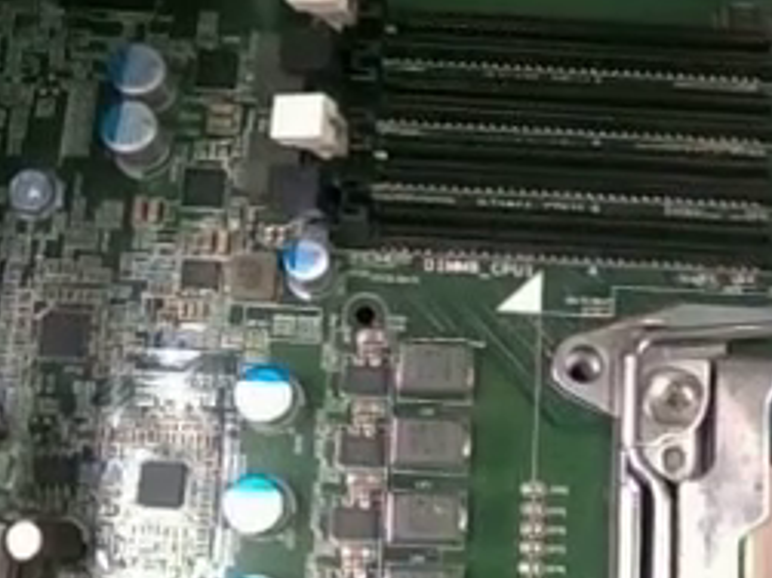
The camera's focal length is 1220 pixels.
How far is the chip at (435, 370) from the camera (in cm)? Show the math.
Physical span ≈ 1.1 cm
Opposite edges: (398, 370), (475, 370)
Apparent span = 475 - 398 = 77 px
Depth = focal length · physical span / apparent span = 1220 · 1.1 / 77 = 17.4 cm
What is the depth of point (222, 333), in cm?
17.9
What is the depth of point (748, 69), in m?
0.189
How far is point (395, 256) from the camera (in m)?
0.183
